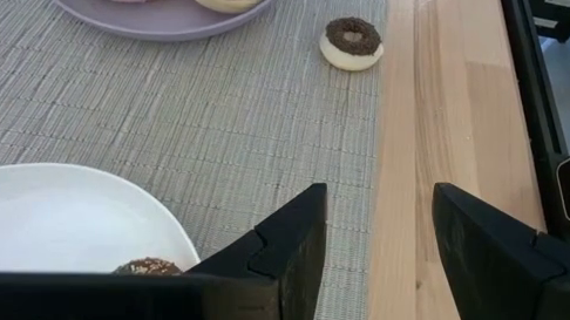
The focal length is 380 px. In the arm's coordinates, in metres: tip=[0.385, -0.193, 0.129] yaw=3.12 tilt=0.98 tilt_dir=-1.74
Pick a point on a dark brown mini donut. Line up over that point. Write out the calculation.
Dark brown mini donut: at (352, 42)
Spot straight below the gripper: (308, 298)
Offset right in the image ≈ 0.023 m
Offset up in the image ≈ 0.183 m
Image right, in the arm's axes = (cos(yaw), sin(yaw)) = (cos(3.12), sin(3.12)) = (-1.000, 0.022)
Image up, in the arm's axes = (-sin(yaw), cos(yaw)) = (-0.022, -1.000)
Move = offset right × image right + offset up × image up = 0.023 × (-1.000, 0.022) + 0.183 × (-0.022, -1.000) = (-0.027, -0.182) m
Goal = tip + move = (0.385, -0.193) + (-0.027, -0.182) = (0.358, -0.375) m
Length of the move = √((-0.027)² + (-0.182)²) = 0.184 m
Lined up already (within 0.02 m)? 0.184 ≥ 0.02, so no
